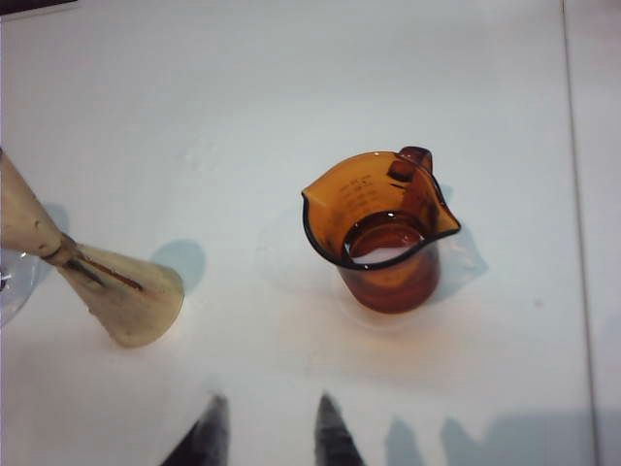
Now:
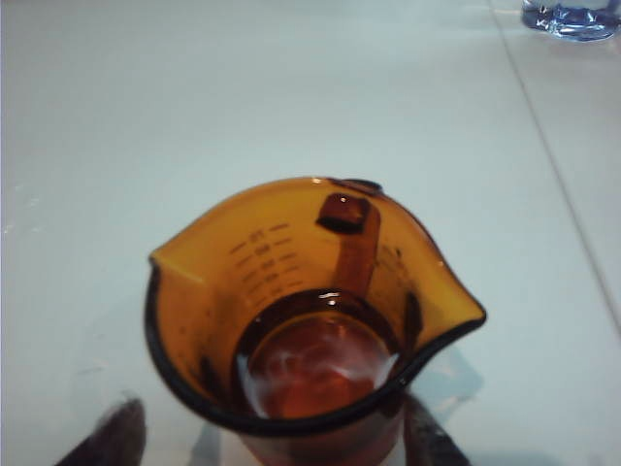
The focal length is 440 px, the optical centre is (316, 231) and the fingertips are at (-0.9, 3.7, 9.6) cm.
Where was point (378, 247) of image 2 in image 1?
[419, 189]
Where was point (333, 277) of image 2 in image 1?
[398, 204]
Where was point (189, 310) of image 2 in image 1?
[321, 219]
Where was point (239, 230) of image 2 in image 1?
[345, 179]
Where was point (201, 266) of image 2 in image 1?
[326, 197]
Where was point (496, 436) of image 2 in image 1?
[488, 296]
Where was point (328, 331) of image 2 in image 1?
[396, 234]
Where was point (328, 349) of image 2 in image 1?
[394, 242]
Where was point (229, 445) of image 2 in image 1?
[339, 290]
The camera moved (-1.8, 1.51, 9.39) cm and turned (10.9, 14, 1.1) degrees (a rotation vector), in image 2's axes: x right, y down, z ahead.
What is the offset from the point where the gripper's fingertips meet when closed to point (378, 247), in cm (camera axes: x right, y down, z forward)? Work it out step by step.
Same point in image 1: (419, 189)
Lens distortion: small
Without the rotation = (419, 189) rotated by (-10.9, -14, -1.1) degrees = (309, 272)
Parallax in x = 309 - 378 = -69 px
Pixels from centre = 309 - 316 = -7 px
Depth = (focal length * move right - pixels from centre * move ahead) / parallax = (440 * (-1.8) - (-7) * 9.39) / (-69) = (-792 - (-65.73)) / (-69) = -726.27 / (-69) = 10.5 cm
Right of the camera = (x - centre x) * depth / focal length = (378 - 316) * 10.5 / 440 = 1.5 cm
Down from the camera = (y - centre y) * depth / focal length = (247 - 231) * 10.5 / 440 = 0.4 cm
Offset = (right, down, depth) - fingertips = (1.5, 0.4, 10.5) - (-0.9, 3.7, 9.6) = (2.4, -3.3, 0.9) cm
If I closed now, would that point be between the fingertips? no
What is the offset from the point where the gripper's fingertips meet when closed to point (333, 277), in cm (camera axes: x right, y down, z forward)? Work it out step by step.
Same point in image 1: (398, 204)
Lens distortion: small
Without the rotation = (398, 204) rotated by (-10.9, -14, -1.1) degrees = (290, 288)
Parallax in x = 290 - 333 = -43 px
Pixels from centre = 290 - 316 = -26 px
Depth = (focal length * move right - pixels from centre * move ahead) / parallax = (440 * (-1.8) - (-26) * 9.39) / (-43) = (-792 - (-244.14)) / (-43) = -547.86 / (-43) = 12.7 cm
Right of the camera = (x - centre x) * depth / focal length = (333 - 316) * 12.7 / 440 = 0.5 cm
Down from the camera = (y - centre y) * depth / focal length = (277 - 231) * 12.7 / 440 = 1.3 cm
Offset = (right, down, depth) - fingertips = (0.5, 1.3, 12.7) - (-0.9, 3.7, 9.6) = (1.4, -2.4, 3.1) cm
If I closed now, would that point be between the fingertips? no
